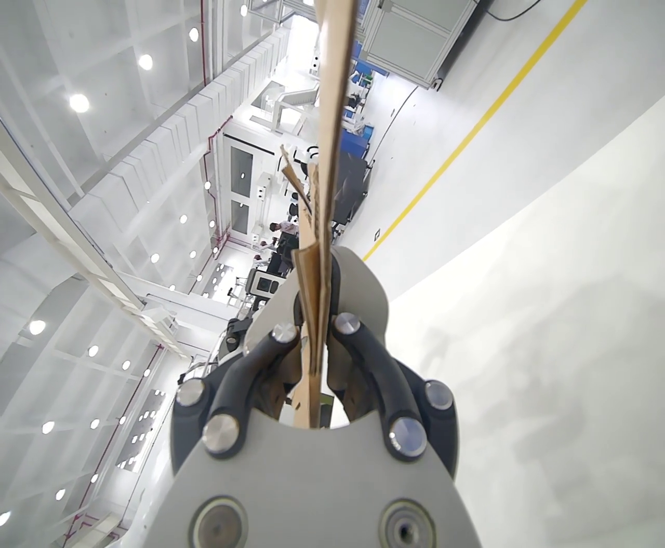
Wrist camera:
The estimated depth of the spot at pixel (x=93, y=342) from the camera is 4.3m.
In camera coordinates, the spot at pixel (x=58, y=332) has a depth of 3.6m.
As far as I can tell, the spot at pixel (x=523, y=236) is 0.3m from the camera.
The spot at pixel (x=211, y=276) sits 6.1m from the camera.
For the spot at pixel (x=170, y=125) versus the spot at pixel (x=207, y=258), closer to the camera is the spot at pixel (x=170, y=125).
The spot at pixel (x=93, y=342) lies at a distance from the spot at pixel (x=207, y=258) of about 2.7m.
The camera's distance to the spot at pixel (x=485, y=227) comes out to 1.2m.
